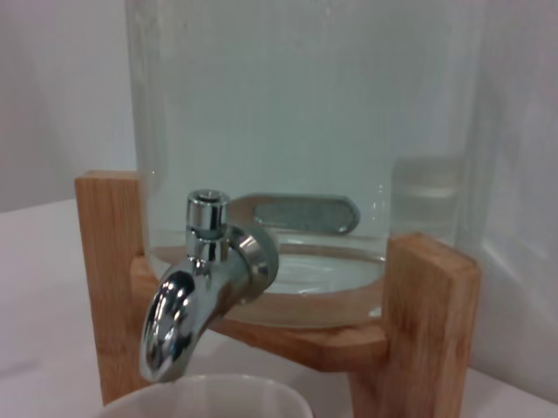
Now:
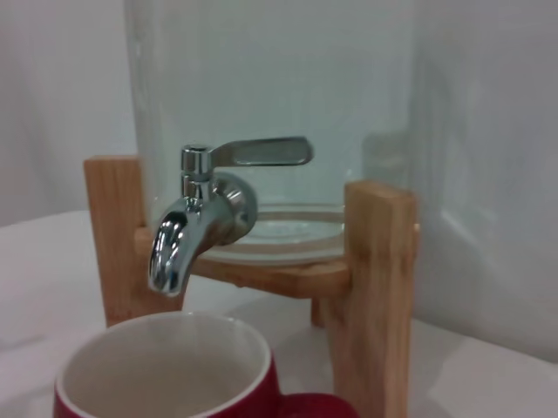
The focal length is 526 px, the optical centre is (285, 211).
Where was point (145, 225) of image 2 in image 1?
[143, 254]
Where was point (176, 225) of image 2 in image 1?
[181, 291]
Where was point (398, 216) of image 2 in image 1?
[458, 292]
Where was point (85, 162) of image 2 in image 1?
[77, 180]
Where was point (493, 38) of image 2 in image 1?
out of view
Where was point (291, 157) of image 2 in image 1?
[330, 222]
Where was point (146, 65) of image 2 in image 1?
[150, 77]
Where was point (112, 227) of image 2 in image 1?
[106, 254]
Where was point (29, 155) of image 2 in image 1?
[30, 132]
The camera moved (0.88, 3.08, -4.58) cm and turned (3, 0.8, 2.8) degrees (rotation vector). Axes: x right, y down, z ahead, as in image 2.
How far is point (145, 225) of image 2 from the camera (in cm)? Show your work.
Same point in image 1: (143, 254)
Lens distortion: small
Without the rotation = (143, 254) rotated by (-3, -0.8, -2.8) degrees = (137, 289)
Disparity in y = 289 − 225 = 64 px
Pixels from centre = 289 − 211 = 78 px
Depth = (focal length × move down − pixels from centre × move ahead) ÷ disparity = (526 × 3.08 − 78 × (-4.58)) ÷ 64 = (1620.08 − (-357.24)) ÷ 64 = 1977.32 ÷ 64 = 30.9 cm
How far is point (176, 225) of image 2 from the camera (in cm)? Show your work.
Same point in image 1: (181, 291)
Lens distortion: small
Without the rotation = (181, 291) rotated by (-3, -0.8, -2.8) degrees = (177, 325)
Disparity in y = 325 − 225 = 100 px
Pixels from centre = 325 − 211 = 114 px
Depth = (focal length × move down − pixels from centre × move ahead) ÷ disparity = (526 × 3.08 − 114 × (-4.58)) ÷ 100 = (1620.08 − (-522.12)) ÷ 100 = 2142.2 ÷ 100 = 21.4 cm
